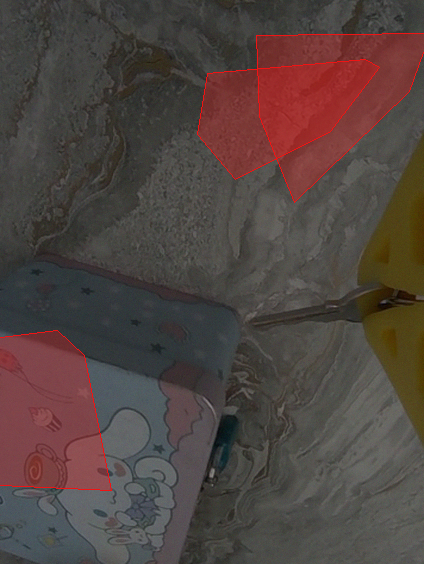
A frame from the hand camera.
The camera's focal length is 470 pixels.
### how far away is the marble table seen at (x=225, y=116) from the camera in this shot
8.1 inches

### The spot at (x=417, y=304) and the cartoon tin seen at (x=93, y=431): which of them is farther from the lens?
the cartoon tin seen at (x=93, y=431)

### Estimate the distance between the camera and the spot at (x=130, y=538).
9.4 inches

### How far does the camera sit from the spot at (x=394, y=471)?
10.8 inches

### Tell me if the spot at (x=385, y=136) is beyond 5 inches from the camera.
yes

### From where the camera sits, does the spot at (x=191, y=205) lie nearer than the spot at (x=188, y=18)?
no

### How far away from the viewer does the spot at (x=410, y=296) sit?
2.9 inches

